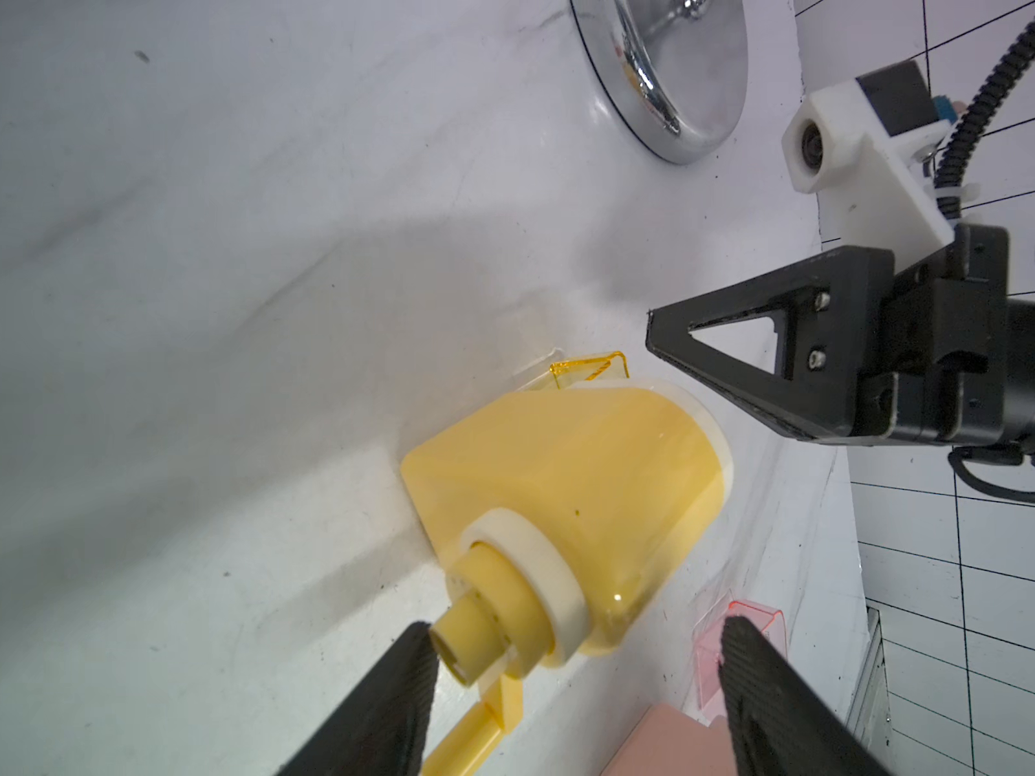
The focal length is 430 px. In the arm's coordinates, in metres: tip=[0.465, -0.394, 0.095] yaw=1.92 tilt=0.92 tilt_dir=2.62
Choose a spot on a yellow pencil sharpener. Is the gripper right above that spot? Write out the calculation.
Yellow pencil sharpener: pixel (565, 482)
Going straight down, the gripper lands at: (553, 634)
Error right in the image: about 0.001 m
Error up in the image: about 0.031 m
Image right, in the arm's axes = (cos(yaw), sin(yaw)) = (cos(1.92), sin(1.92)) = (-0.342, 0.940)
Image up, in the arm's axes = (-sin(yaw), cos(yaw)) = (-0.940, -0.342)
Move = error right * image right + error up * image up = 0.001 * (-0.342, 0.940) + 0.031 * (-0.940, -0.342) = (-0.029, -0.010) m
New position = tip + move = (0.465, -0.394) + (-0.029, -0.010) = (0.436, -0.404) m
Distance to move = sqrt((-0.029)^2 + (-0.010)^2) = 0.031 m
Lined up (within 0.02 m)? 0.031 >= 0.02, so no
